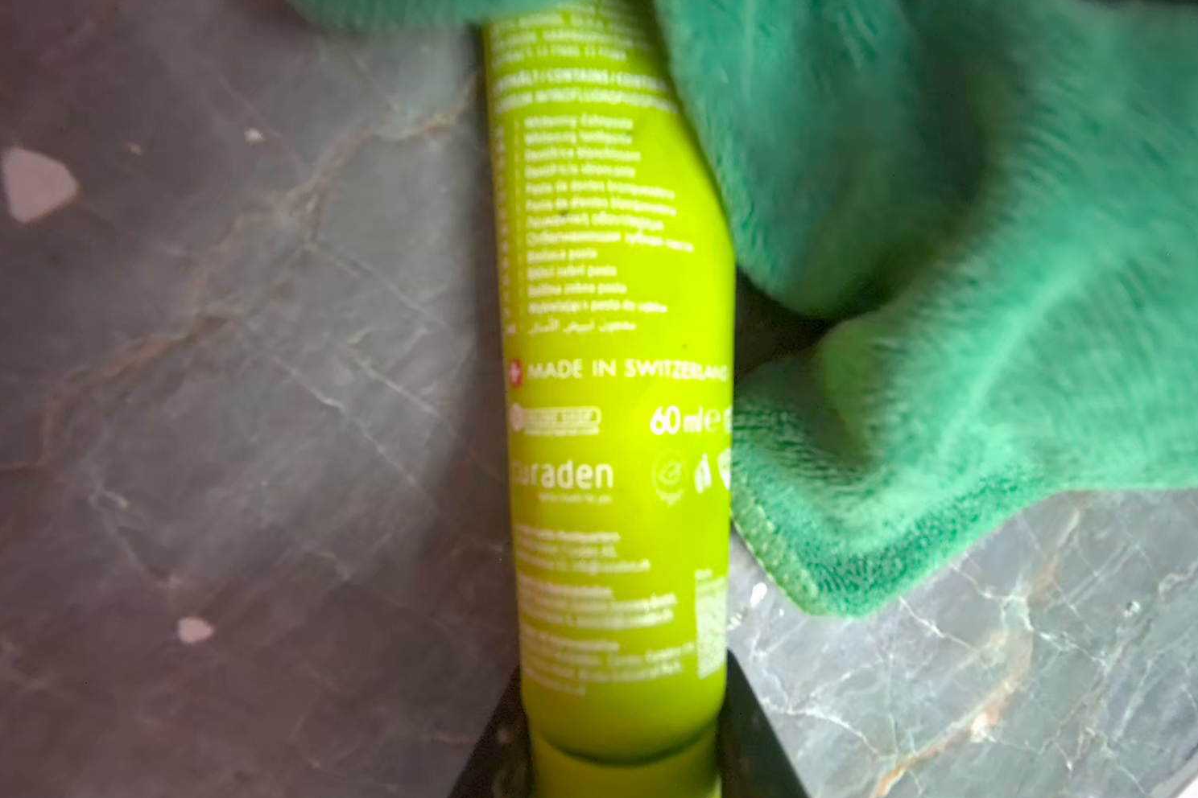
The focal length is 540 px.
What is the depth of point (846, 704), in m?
0.115
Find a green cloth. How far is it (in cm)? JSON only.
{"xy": [1073, 198], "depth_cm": 6.4}
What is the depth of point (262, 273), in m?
0.081
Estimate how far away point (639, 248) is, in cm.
7.4
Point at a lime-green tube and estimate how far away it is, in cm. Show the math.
Position in the image: (611, 228)
Endpoints: (508, 427), (730, 415)
Size in the image = sqrt((730 - 508)**2 + (427 - 415)**2) = 222 px
Actual size ~ 3.3 cm
Depth = focal length * actual size / size in the image = 540 * 3.3 / 222 = 8.0 cm
